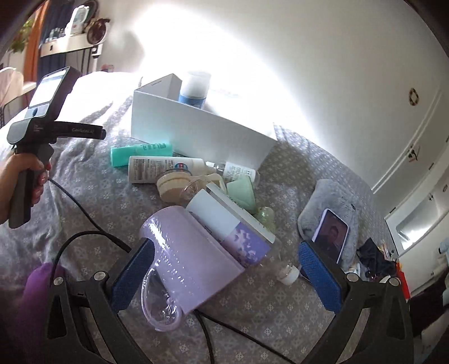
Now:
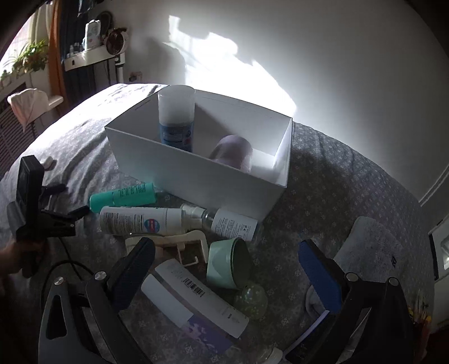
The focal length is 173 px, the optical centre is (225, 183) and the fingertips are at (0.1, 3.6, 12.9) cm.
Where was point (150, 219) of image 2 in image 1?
[179, 163]
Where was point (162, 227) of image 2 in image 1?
[190, 169]
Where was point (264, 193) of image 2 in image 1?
[260, 147]
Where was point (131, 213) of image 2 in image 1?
[161, 159]
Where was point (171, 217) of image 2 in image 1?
[196, 162]
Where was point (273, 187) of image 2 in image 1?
[269, 140]
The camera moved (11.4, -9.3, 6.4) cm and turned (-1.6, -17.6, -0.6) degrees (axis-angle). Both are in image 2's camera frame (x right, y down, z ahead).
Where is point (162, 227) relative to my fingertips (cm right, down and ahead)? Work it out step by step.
Same point in image 1: (190, 169)
Lens distortion: small
Corrected for the turn = (190, 169) rotated by (1.6, 17.6, 0.6) degrees = (244, 164)
Parallax in x = 244 - 162 = 82 px
Pixels from centre = 244 - 225 = 19 px
Depth = (focal length · move right - pixels from centre · move ahead) / parallax = (173 · 11.4 - 19 · 6.4) / 82 = (1972.2 - 121.6) / 82 = 1850.6 / 82 = 22.6 cm
Right of the camera ≈ -8.8 cm
Down from the camera ≈ 6.1 cm
From the fingertips = (right, down, depth) - fingertips = (-8.8, 6.1, 22.6) - (0.1, 3.6, 12.9) = (-8.9, 2.5, 9.7) cm
Would closing now pinch that exact spot? no
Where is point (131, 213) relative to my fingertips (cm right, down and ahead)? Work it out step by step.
Same point in image 1: (161, 159)
Lens distortion: too large to triangulate
Estimated depth ≈ 21.5 cm
Right of the camera ≈ -13.3 cm
Down from the camera ≈ 4.2 cm
From the fingertips = (right, down, depth) - fingertips = (-13.3, 4.2, 21.5) - (0.1, 3.6, 12.9) = (-13.4, 0.6, 8.6) cm
Would closing now pinch that exact spot? no
